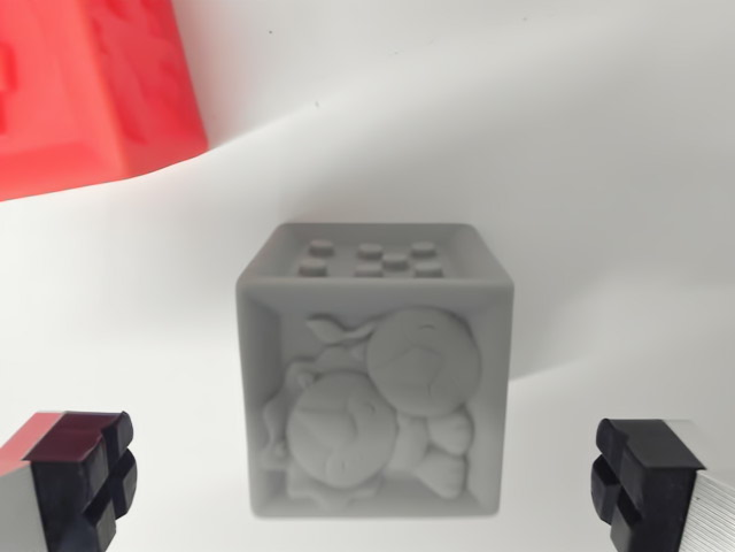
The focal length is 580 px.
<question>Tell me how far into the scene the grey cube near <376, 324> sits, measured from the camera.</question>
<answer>0.118 m</answer>
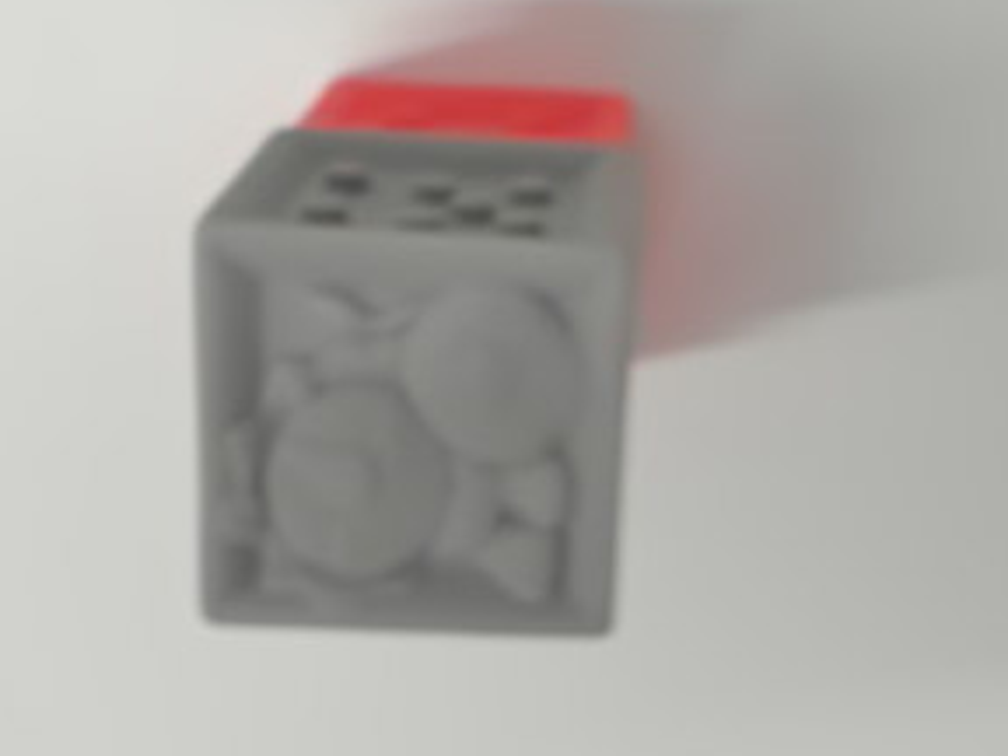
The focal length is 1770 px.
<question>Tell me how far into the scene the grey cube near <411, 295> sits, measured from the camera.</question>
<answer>0.217 m</answer>
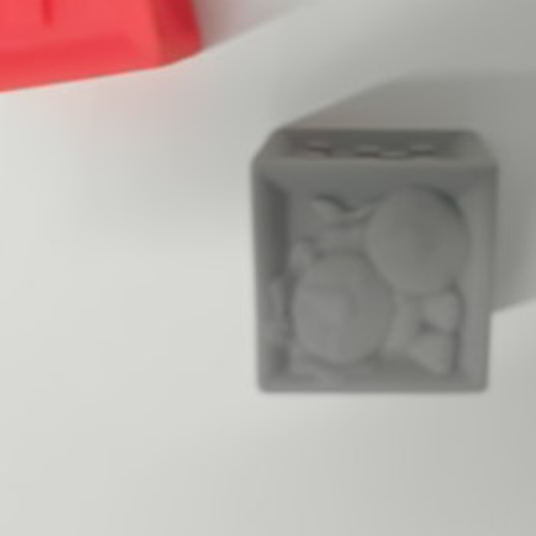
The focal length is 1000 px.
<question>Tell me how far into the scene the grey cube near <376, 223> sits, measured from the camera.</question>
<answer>0.223 m</answer>
